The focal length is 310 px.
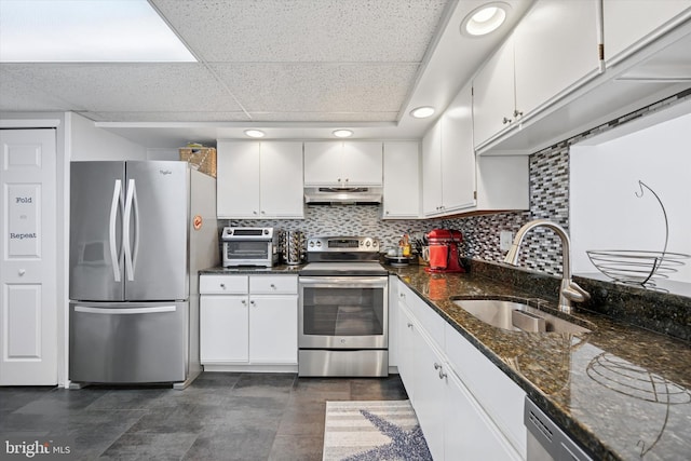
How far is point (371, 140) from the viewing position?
2992mm

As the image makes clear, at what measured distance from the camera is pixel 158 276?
238 cm

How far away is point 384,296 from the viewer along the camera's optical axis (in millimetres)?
2561

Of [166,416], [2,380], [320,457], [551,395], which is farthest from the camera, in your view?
[2,380]

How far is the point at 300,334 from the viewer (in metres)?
2.60

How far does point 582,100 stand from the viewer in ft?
3.46

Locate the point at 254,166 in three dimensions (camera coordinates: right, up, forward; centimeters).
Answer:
(-87, 61, 298)

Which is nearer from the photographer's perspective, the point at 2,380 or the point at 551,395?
the point at 551,395

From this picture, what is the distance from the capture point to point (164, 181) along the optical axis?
94.0 inches

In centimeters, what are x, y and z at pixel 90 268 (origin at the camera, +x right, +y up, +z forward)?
(-195, -29, 238)

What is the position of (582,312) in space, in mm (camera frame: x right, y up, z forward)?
(958, -332, 1256)

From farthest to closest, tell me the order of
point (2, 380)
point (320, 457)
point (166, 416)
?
point (2, 380)
point (166, 416)
point (320, 457)

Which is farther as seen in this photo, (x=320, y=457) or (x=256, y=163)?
(x=256, y=163)

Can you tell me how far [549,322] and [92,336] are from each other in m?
3.03

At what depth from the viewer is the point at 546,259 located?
5.47 feet

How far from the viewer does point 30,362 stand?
2.45 meters

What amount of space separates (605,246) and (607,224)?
10 centimetres

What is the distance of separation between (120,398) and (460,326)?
2.53m

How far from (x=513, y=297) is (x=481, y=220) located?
1.08 meters

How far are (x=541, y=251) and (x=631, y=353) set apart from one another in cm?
96

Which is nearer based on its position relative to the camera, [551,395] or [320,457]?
[551,395]

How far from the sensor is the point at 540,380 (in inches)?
26.8

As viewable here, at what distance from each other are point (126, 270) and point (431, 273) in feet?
7.70
